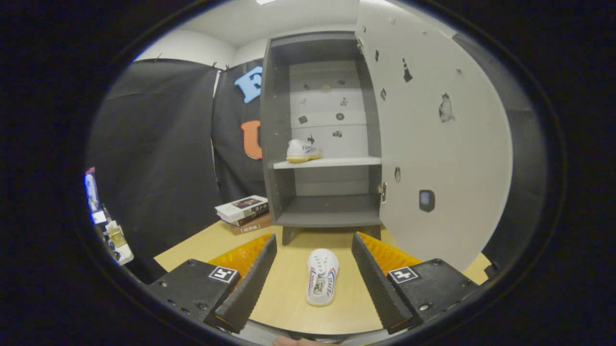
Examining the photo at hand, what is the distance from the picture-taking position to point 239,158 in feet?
2.381

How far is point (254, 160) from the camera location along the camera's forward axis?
73.0 cm

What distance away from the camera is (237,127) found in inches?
27.78

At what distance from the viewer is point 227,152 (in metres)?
0.716

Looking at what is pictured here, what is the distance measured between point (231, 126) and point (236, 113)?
8.2 cm

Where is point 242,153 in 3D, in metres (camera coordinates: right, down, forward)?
(-0.354, -0.151, 0.724)

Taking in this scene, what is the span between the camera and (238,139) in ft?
2.339

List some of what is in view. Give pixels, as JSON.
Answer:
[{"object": "table", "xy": [288, 284]}]

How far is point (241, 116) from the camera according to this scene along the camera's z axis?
695 mm

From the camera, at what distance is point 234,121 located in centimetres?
70.0

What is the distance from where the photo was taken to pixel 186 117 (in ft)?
1.846

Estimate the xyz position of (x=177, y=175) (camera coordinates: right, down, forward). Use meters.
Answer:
(-0.662, -0.023, 0.557)
